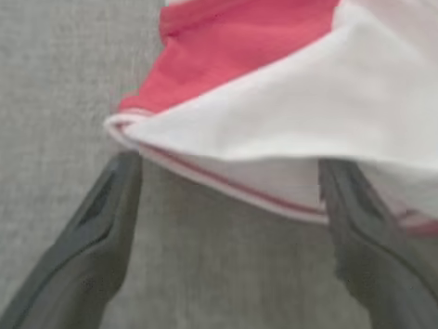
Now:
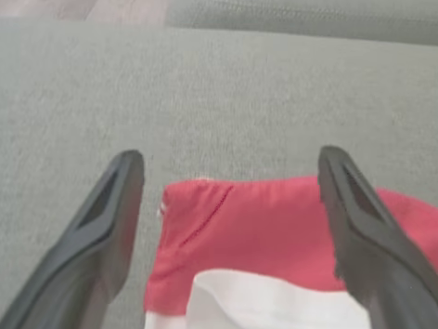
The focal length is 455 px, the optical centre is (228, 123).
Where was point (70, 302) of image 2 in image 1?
on the gripper
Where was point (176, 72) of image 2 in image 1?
out of view
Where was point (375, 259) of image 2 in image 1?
on the gripper
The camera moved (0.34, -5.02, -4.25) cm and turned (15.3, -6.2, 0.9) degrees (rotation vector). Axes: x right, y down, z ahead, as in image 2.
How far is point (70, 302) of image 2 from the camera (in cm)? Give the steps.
Same point in image 1: it moves with the camera, so can't triangulate
Estimated depth: about 6.8 cm
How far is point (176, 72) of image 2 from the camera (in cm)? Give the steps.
Same point in image 1: out of view, so can't triangulate
Estimated depth: about 34.2 cm
